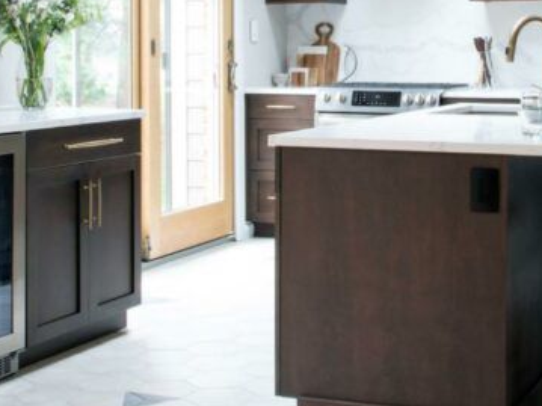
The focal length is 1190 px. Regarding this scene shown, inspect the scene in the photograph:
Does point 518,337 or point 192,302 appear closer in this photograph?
point 518,337

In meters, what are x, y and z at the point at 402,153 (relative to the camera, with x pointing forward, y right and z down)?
(3.36, 0.37, -0.14)

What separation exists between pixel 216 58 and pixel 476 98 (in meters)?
1.49

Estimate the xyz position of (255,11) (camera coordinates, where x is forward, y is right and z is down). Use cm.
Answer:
(706, -9, -114)

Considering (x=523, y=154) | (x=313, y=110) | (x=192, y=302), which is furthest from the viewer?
(x=313, y=110)

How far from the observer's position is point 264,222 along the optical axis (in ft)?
23.4

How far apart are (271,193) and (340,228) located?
353cm

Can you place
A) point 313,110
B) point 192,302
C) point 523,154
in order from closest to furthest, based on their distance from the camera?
point 523,154, point 192,302, point 313,110

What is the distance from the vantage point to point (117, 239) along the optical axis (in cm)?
478

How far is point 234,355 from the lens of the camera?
4488 mm

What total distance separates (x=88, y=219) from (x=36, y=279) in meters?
0.34

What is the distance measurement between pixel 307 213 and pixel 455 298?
50 centimetres

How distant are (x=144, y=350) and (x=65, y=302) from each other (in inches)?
13.7

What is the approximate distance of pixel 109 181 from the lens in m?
4.69

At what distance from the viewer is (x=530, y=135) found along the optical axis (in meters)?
3.42

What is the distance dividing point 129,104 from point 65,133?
1.73m

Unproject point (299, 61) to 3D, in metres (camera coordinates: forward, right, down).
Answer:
(7.33, 0.18, -0.87)

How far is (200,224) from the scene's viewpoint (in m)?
6.69

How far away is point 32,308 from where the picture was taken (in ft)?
14.2

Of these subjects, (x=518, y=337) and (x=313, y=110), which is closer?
(x=518, y=337)

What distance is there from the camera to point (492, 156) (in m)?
3.24

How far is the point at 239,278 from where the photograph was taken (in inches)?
234
